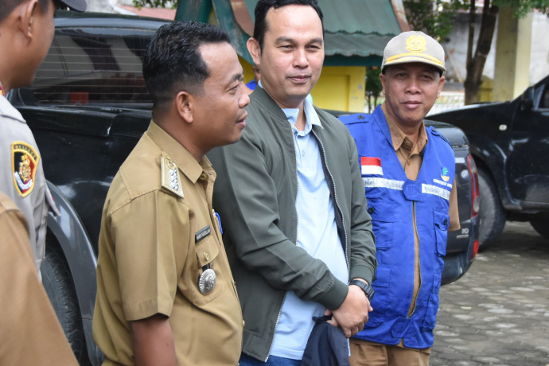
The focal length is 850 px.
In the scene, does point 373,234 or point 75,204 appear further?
point 75,204

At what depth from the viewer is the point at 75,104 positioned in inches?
189

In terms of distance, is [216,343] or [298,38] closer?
[216,343]

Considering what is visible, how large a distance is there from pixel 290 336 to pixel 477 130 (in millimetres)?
6400

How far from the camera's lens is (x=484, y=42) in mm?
11169

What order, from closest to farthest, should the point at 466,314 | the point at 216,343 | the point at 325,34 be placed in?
1. the point at 216,343
2. the point at 466,314
3. the point at 325,34

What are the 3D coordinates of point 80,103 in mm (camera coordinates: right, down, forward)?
(-1096, -449, 4841)

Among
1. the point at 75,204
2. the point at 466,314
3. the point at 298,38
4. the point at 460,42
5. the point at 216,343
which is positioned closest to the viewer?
the point at 216,343

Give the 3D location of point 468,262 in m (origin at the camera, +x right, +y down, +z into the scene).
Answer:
(1.21, 0.49, 5.30)

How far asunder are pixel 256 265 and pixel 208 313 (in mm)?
329

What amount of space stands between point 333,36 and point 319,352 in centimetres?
561

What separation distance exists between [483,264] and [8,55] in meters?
6.77

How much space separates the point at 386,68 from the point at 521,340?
3209 millimetres

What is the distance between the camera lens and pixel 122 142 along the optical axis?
3.89 metres

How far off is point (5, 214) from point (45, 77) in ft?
11.8

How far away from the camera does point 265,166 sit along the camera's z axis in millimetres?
2556

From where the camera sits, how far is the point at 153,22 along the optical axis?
5.33 m

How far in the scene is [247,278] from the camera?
257 centimetres

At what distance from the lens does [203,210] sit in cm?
224

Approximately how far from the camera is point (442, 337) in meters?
5.80

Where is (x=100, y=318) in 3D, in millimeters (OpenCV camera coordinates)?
(-453, 353, 2241)

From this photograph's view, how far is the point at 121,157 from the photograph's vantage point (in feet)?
12.7
